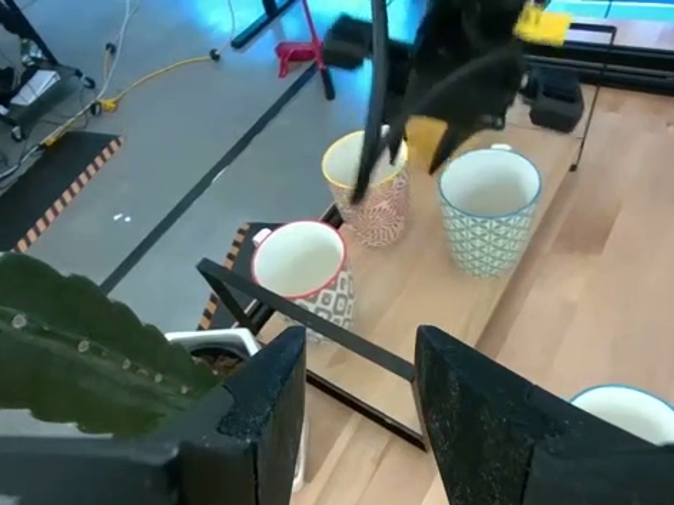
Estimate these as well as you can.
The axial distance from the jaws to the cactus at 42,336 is 8.3 centimeters.
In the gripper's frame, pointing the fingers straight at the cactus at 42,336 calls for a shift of 13.2 centimeters to the left and 4.5 centimeters down.
